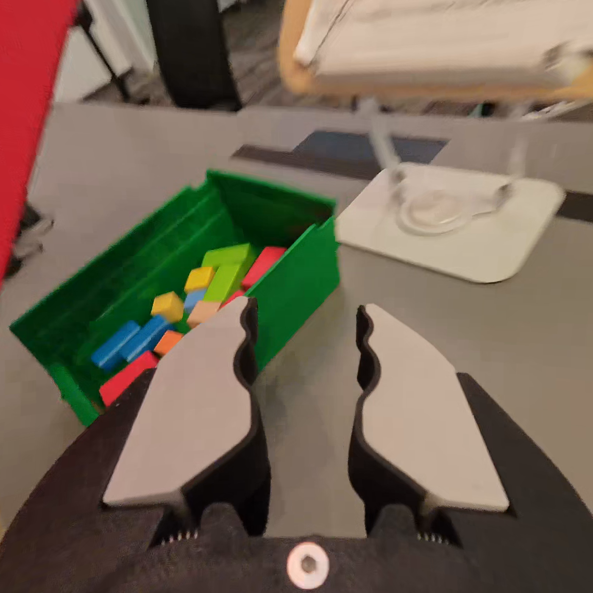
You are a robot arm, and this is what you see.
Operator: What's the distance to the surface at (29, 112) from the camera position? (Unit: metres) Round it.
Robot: 0.13
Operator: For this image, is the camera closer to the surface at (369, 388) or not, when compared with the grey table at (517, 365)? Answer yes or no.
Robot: Yes
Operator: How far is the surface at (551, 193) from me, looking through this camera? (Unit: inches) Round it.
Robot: 15
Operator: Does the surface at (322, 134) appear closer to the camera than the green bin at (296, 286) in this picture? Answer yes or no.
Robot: No
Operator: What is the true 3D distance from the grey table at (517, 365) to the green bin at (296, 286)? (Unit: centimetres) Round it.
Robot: 20
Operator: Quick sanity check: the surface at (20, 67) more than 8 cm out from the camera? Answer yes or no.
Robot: Yes
